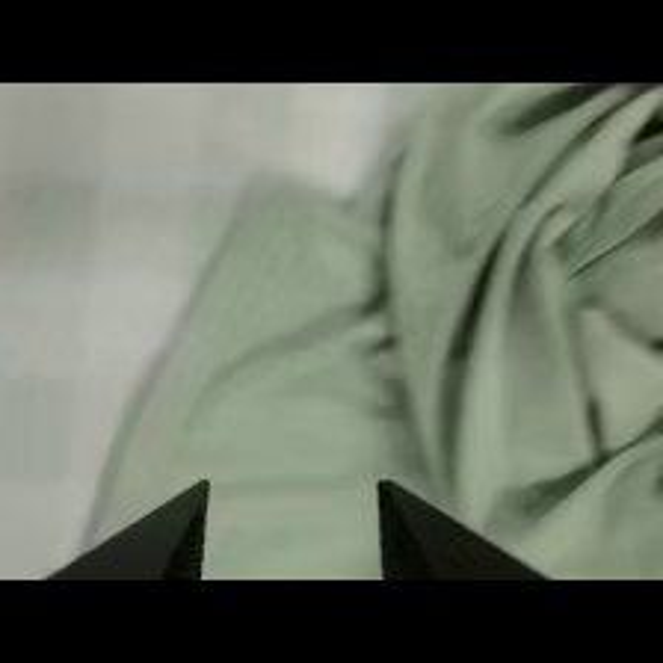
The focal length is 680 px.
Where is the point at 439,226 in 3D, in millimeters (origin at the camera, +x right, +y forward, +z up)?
(72, 322, 67)

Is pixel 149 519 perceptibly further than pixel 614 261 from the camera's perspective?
No

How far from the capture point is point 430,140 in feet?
1.056

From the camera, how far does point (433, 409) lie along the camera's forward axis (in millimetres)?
314

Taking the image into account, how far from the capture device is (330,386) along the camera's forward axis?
30.7 cm

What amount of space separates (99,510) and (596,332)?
245mm

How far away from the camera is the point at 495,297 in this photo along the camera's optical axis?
0.319 metres

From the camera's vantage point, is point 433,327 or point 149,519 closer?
point 149,519

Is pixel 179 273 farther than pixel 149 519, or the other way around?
pixel 179 273

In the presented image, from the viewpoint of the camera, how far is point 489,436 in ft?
1.030

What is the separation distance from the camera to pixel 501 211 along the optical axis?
1.070 feet

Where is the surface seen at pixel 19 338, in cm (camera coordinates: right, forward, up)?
(-11.7, 29.6, 1.3)

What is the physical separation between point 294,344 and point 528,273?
0.118 metres

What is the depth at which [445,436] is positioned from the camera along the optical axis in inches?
12.33

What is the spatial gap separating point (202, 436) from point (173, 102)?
0.150m

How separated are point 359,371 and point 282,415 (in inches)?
1.60

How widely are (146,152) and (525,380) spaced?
8.02 inches

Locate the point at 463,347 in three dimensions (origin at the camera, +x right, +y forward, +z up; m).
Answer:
(0.083, 0.320, 0.010)

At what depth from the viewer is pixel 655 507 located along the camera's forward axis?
0.323 m

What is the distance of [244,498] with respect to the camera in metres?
0.299

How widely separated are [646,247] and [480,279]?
85 mm
